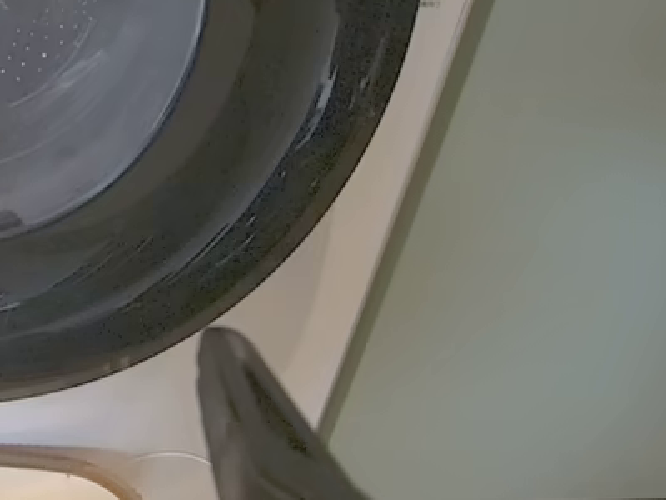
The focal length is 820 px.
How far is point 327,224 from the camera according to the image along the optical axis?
527 millimetres

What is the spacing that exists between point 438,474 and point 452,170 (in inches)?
11.22

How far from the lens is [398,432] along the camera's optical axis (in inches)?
26.24

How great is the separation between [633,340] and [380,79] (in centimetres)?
34.9

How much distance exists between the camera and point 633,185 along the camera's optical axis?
59.4 centimetres

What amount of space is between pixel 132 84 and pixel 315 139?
0.327 feet

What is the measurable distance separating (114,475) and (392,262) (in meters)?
0.236

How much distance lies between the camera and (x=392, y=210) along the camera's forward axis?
538 millimetres

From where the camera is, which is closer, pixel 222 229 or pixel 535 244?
pixel 222 229

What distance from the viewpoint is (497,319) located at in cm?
62.6

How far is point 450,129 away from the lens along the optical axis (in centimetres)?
51.8

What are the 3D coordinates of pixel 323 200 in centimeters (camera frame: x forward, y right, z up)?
(45.7, -0.5, 2.6)

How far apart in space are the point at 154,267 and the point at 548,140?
0.817 feet

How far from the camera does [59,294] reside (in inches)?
17.80

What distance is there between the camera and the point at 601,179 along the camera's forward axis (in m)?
0.582

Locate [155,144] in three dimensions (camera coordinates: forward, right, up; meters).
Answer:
(0.433, -0.091, 0.056)

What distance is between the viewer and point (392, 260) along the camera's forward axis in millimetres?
563

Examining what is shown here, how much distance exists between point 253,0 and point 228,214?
0.116m

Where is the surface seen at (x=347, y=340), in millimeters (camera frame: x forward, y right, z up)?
(592, 8, -62)
